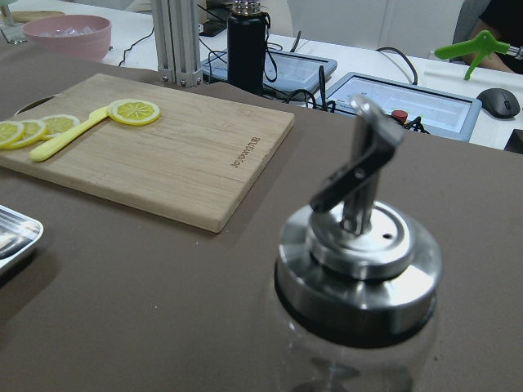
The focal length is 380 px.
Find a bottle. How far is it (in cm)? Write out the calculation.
Location: (248, 24)
Endpoints: (227, 46), (264, 48)
Size in the image = √((264 - 227)² + (48 - 46)²) = 37 px
Real size ≈ 6.9 cm
Distance = focal length × real size / size in the image = 380 × 6.9 / 37 = 70.9 cm
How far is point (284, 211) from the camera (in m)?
0.382
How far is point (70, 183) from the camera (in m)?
0.391
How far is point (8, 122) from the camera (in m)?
0.448
